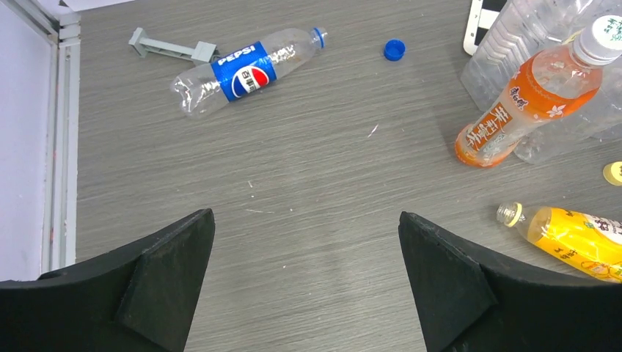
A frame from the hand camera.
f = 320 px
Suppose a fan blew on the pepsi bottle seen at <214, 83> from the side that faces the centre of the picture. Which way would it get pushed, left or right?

Left

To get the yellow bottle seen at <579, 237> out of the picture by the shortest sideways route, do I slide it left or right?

Right

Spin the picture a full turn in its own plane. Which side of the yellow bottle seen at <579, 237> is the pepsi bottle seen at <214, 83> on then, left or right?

Left

